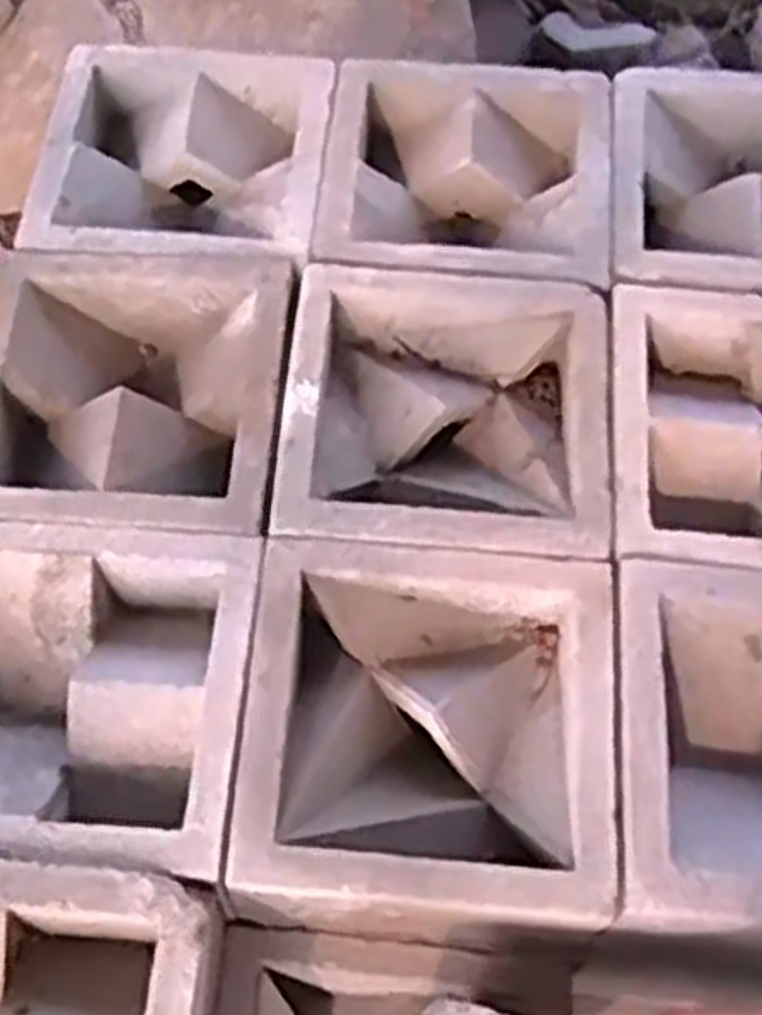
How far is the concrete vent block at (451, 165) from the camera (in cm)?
87.5
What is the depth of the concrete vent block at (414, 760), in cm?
70.0
